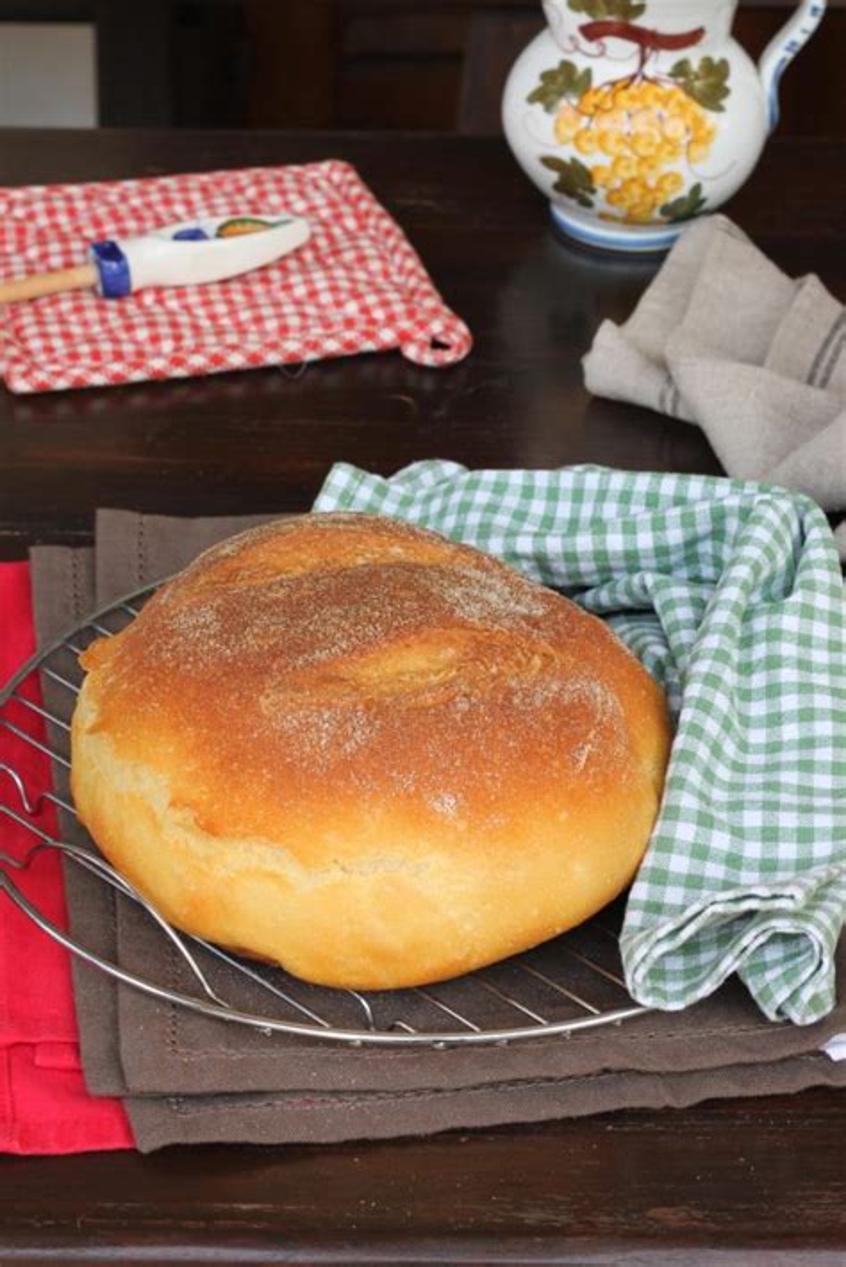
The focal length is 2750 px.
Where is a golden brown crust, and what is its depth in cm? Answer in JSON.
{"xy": [368, 752], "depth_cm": 105.8}
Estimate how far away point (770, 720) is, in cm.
118.8
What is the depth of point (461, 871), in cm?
104.8
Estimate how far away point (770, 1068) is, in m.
1.08
